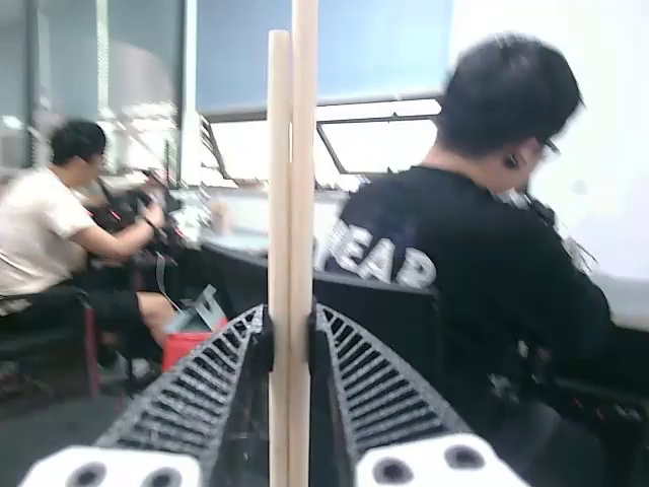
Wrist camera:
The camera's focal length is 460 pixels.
<question>which of the point at (361, 261) and the point at (119, 108) does the camera see from farther away
Answer in a sentence.</question>
<answer>The more distant is the point at (119, 108).</answer>
<question>How far off is the point at (49, 426) from whoever took this picture? No need to be exact. Answer in a sentence.</question>
<answer>I'd say 0.6 m.</answer>
<question>Could you check which is nearer to the camera, the point at (611, 115) or the point at (216, 193)? Tell me briefly.</question>
<answer>Closer: the point at (611, 115)</answer>
<question>How far into the scene is the point at (34, 325), counting from the camera? No need to be exact. Tell me briefly.</question>
<answer>Close to 1.8 m.</answer>
<question>What distance is there between the point at (361, 261) and the point at (87, 22)? No need to be exact. Tell me briefly.</question>
<answer>Just about 2.8 m.</answer>
